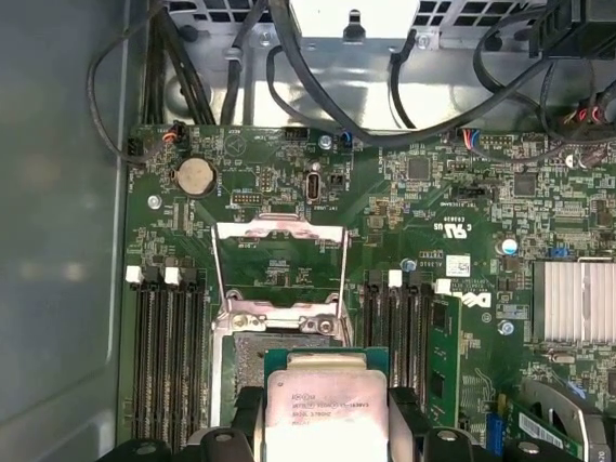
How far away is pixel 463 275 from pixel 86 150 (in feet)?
0.66

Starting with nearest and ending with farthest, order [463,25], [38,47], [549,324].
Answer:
[38,47]
[549,324]
[463,25]

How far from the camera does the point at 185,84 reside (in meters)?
0.25

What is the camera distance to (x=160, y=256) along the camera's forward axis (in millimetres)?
236

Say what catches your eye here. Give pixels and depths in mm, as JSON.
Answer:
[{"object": "finned heat sink", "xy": [579, 302], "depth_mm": 223}, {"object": "cpu cover", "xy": [278, 269], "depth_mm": 235}]

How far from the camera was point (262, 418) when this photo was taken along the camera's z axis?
0.14 m

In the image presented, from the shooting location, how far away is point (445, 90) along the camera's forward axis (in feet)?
0.83

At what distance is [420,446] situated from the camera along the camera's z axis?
0.11 meters

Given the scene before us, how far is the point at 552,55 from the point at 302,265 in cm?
15.5

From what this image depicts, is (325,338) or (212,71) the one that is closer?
(325,338)

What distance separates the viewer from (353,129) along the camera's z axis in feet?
0.69

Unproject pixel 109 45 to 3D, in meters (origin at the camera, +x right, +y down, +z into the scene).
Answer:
(-0.098, -0.092, 0.211)

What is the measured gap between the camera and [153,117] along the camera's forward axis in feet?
0.84

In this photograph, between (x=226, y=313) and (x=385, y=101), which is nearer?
(x=226, y=313)

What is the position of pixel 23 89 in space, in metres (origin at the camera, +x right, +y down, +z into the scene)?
(-0.102, -0.051, 0.150)

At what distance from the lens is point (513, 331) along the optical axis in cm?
23.2

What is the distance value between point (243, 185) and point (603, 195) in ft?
0.65

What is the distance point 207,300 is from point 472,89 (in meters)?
0.19
